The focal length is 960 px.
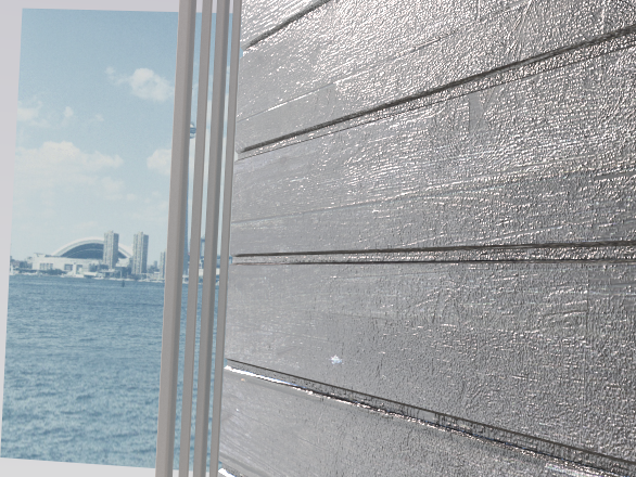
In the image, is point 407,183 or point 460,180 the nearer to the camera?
point 460,180

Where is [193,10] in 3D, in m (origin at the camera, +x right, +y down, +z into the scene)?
(-0.21, -0.39, 1.68)

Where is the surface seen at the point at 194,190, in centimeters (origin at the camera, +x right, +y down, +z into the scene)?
(-21, -8, 163)

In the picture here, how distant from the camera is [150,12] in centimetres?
3141

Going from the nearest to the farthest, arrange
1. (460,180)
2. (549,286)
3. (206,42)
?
(549,286), (460,180), (206,42)

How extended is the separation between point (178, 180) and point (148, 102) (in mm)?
30367

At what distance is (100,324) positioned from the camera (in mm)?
30961

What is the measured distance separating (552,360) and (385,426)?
22cm

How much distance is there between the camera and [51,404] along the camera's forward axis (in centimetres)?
3095

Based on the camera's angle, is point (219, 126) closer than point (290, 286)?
No

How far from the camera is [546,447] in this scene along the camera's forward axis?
0.62 m

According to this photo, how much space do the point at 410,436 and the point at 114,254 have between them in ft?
102

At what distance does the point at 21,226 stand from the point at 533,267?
32.3 metres

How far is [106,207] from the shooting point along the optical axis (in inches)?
1226

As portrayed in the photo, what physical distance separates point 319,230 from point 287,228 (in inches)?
3.2

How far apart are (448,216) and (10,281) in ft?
106

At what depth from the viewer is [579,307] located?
59 cm

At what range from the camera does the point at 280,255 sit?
1.04 metres

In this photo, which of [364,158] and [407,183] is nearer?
[407,183]

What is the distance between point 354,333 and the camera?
2.82 feet

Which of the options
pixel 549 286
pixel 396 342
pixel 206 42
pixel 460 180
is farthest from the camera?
pixel 206 42

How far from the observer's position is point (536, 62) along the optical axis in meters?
0.66

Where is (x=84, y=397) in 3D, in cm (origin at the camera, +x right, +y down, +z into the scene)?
(-758, 515, 3086)
